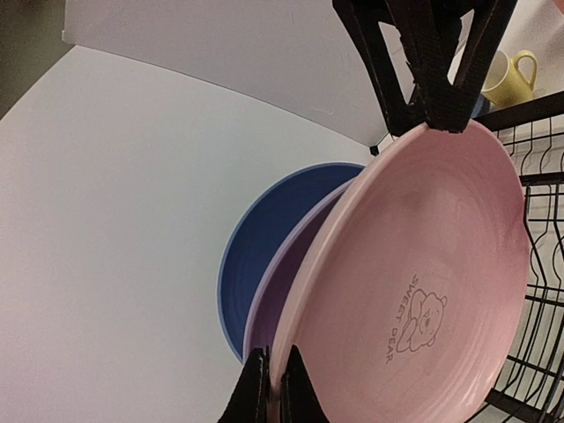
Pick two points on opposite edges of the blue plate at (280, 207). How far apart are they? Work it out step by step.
Actual size ≈ 13.3 cm
Opposite edges: (221, 322), (319, 165)
Size in the image = √((319 - 221)² + (322 - 165)²) = 185 px
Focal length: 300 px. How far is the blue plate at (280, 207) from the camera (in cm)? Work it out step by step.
Distance = focal length × actual size / size in the image = 300 × 13.3 / 185 = 21.6 cm
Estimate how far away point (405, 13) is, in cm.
7.8
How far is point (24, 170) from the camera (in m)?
0.406
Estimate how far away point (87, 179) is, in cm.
45.6
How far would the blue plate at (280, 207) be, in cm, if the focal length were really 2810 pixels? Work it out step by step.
Distance = focal length × actual size / size in the image = 2810 × 13.3 / 185 = 202.0 cm
